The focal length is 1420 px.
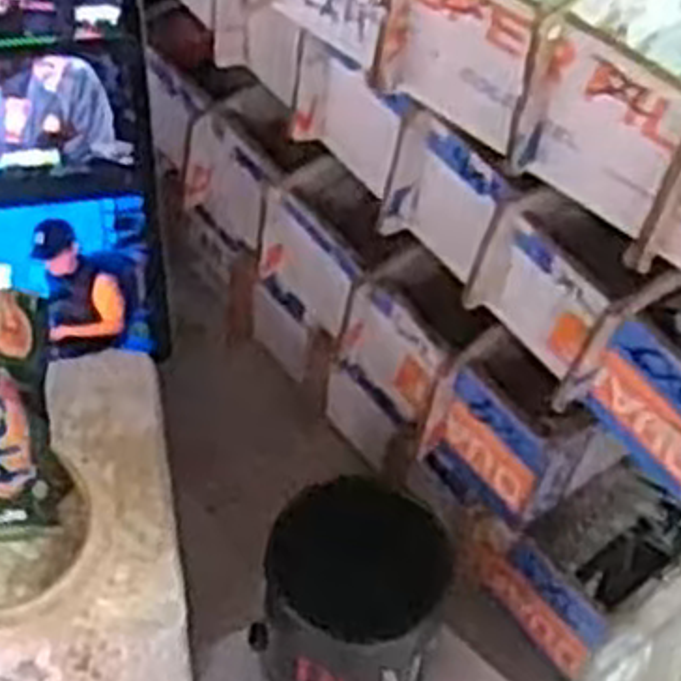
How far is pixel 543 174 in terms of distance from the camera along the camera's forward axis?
21.28 inches

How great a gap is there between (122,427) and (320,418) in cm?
15.2

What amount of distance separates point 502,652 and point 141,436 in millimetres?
209

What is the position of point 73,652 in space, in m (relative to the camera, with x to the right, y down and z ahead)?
(-0.112, 0.131, 0.594)

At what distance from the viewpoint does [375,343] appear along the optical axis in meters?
0.658

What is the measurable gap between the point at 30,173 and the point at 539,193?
0.731 feet

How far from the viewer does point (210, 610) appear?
2.275 feet

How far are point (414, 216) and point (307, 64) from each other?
8.1 centimetres

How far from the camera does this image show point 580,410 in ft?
1.943

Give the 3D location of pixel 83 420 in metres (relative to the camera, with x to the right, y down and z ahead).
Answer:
(-0.113, 0.035, 0.625)

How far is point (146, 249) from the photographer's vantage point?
0.648 m

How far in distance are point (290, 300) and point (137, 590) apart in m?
0.205

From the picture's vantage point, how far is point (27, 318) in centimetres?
56.3

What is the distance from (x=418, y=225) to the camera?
24.97 inches

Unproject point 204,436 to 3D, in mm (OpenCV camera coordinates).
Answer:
(-71, 50, 741)

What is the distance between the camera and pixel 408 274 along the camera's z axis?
63.4cm

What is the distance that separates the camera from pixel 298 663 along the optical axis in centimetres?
62.6
